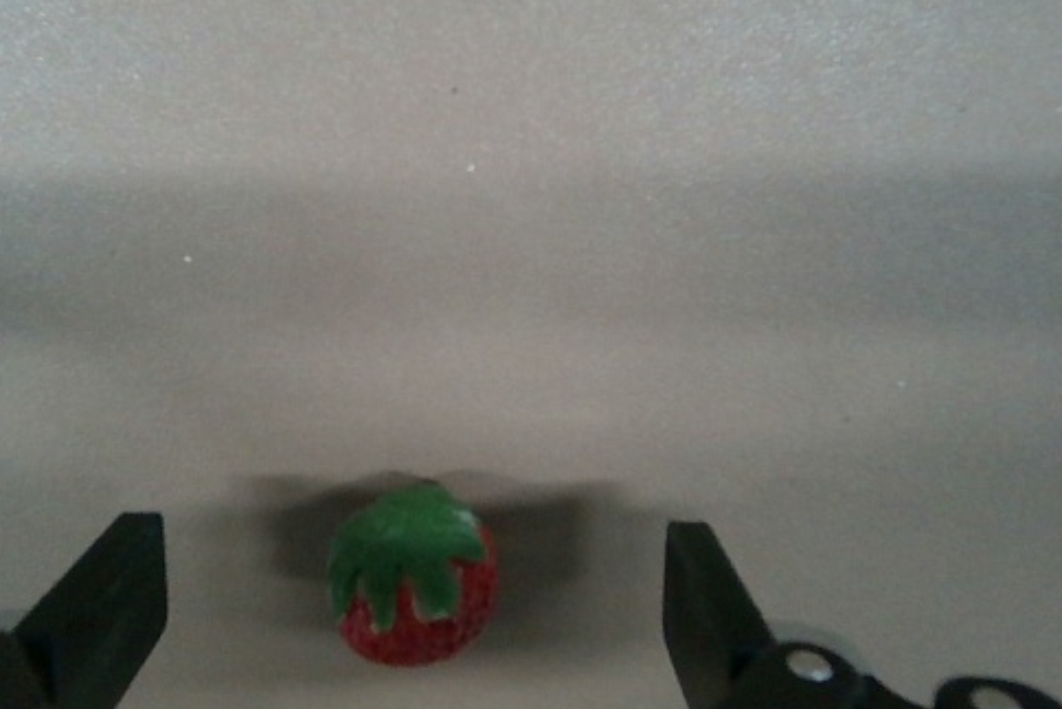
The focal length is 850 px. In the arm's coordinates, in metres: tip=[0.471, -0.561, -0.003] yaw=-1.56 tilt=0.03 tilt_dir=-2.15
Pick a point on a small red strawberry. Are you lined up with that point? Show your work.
Small red strawberry: at (413, 595)
Where the gripper would land: (416, 568)
Offset right in the image ≈ 0.000 m
Offset up in the image ≈ 0.006 m (measured in the arm's xy plane; from this camera angle, the point appears below the landing spot)
Image right, in the arm's axes = (cos(yaw), sin(yaw)) = (cos(-1.56), sin(-1.56)) = (0.011, -1.000)
Image up, in the arm's axes = (-sin(yaw), cos(yaw)) = (1.000, 0.011)
Move = offset right × image right + offset up × image up = 0.000 × (0.011, -1.000) + 0.006 × (1.000, 0.011) = (0.006, 0.000) m
New position = tip + move = (0.471, -0.561) + (0.006, 0.000) = (0.477, -0.561) m
Distance to move = √(0.006² + 0.000²) = 0.006 m
Lined up (within 0.02 m)? 0.006 < 0.02, so yes
